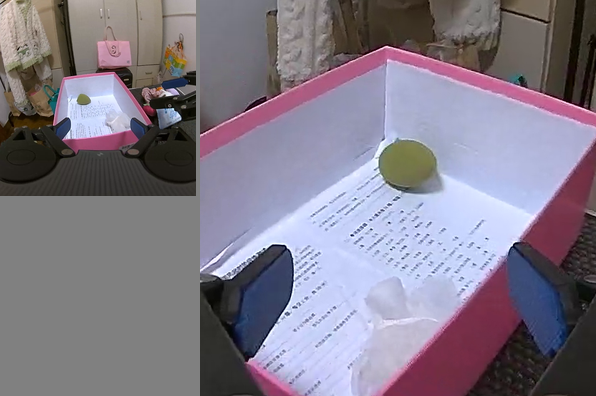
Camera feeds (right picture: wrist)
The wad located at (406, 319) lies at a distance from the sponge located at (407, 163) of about 6.7 inches.
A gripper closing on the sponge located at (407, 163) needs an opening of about 2.0 inches.
